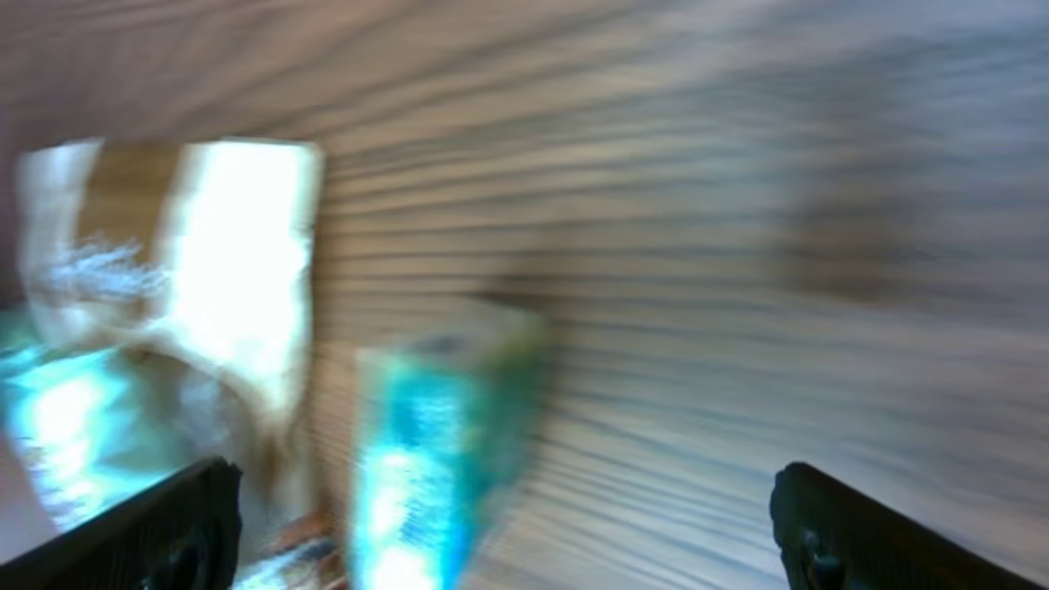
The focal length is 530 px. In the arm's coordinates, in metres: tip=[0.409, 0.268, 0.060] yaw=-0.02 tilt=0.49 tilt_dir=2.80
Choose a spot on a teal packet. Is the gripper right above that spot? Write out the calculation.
Teal packet: pixel (453, 382)
Where the gripper would land: (624, 359)
Gap right in the image: about -0.025 m
Gap up in the image: about 0.008 m, ignoring height (the point only appears below the landing spot because of the viewpoint)
Image right, in the arm's axes = (cos(yaw), sin(yaw)) = (cos(-0.02), sin(-0.02)) = (1.000, -0.020)
Image up, in the arm's axes = (-sin(yaw), cos(yaw)) = (0.020, 1.000)
Move = gap right * image right + gap up * image up = -0.025 * (1.000, -0.020) + 0.008 * (0.020, 1.000) = (-0.025, 0.009) m
New position = tip + move = (0.409, 0.268) + (-0.025, 0.009) = (0.384, 0.277) m
Length of the move = sqrt((-0.025)^2 + 0.009^2) = 0.027 m
Lined up (within 0.02 m)? 0.027 >= 0.02, so no
